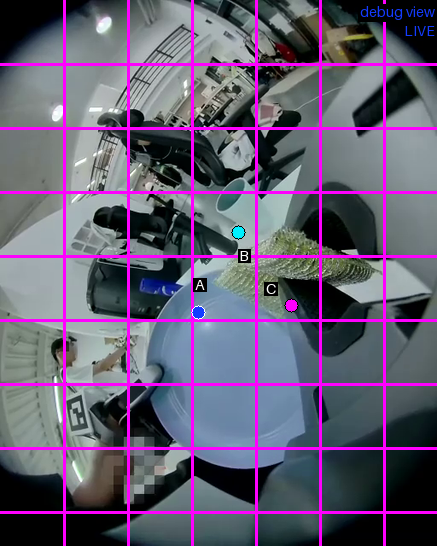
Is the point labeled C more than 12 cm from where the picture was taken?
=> no
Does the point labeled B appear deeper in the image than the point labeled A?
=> yes
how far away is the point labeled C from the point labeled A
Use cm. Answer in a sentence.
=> They're about 15.5 cm apart.
